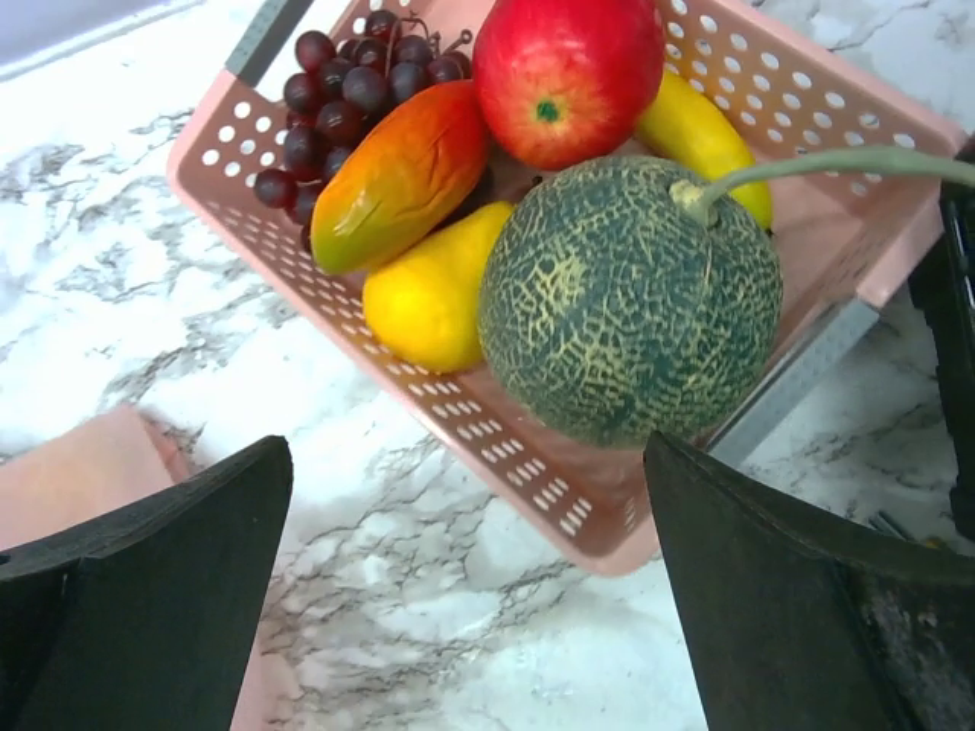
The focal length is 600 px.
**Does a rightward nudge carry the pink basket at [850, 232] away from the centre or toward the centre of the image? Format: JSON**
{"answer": "away from the centre"}

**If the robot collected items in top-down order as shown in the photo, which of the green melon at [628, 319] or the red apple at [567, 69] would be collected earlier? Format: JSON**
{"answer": "the red apple"}

